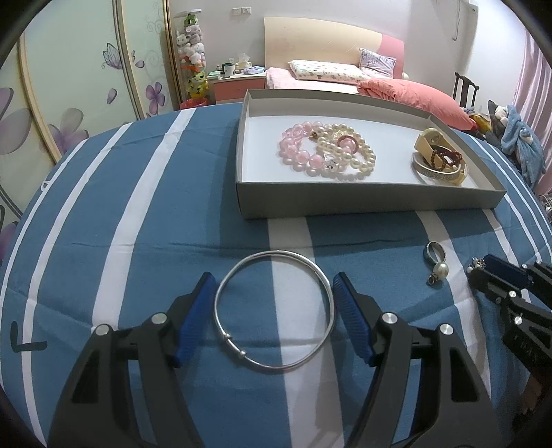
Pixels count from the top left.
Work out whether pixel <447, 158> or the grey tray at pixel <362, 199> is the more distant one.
Pixel <447, 158>.
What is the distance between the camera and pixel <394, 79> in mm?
957 mm.
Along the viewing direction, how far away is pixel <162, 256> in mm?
133 mm.
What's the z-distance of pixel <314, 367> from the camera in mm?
93 mm.
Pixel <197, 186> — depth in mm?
176 mm.
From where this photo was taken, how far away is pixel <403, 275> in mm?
124 mm.
